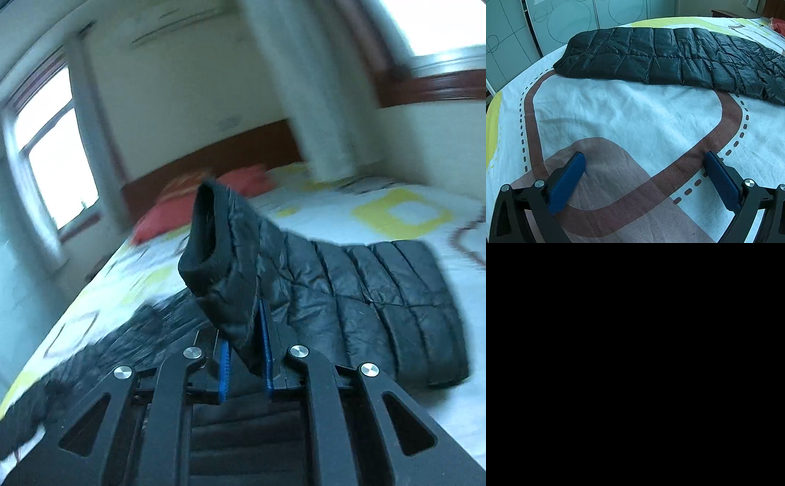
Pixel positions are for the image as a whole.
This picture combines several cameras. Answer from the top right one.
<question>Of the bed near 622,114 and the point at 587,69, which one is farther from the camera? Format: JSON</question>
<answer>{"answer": "point at 587,69"}</answer>
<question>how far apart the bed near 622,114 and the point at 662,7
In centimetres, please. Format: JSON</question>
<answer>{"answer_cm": 212.0}</answer>
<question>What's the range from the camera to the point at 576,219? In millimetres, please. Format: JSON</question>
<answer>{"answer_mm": 80}</answer>
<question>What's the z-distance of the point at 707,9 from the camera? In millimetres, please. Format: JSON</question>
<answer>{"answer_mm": 1288}</answer>
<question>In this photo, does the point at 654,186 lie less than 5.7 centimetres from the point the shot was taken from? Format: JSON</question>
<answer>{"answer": false}</answer>
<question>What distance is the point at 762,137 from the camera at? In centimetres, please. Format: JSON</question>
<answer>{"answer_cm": 10.1}</answer>
